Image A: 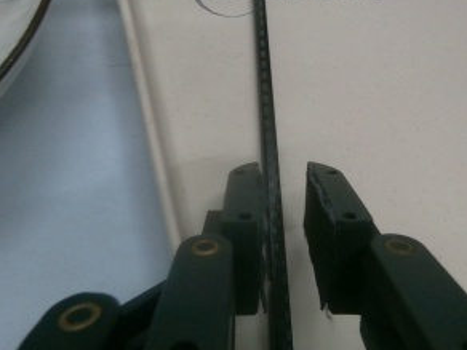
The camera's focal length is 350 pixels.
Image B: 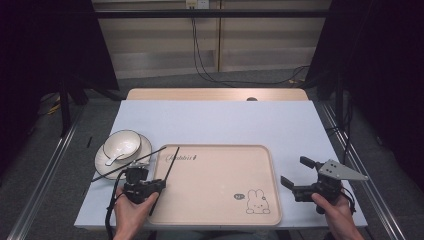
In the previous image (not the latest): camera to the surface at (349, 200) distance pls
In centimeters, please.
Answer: approximately 7.7 centimetres
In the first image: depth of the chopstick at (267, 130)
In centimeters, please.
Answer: approximately 12.5 centimetres
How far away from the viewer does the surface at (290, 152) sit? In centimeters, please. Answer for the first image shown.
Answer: approximately 12.6 centimetres
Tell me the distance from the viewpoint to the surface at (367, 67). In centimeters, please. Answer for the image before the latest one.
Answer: approximately 14.9 centimetres
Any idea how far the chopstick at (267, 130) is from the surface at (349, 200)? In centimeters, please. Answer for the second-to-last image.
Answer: approximately 5.4 centimetres
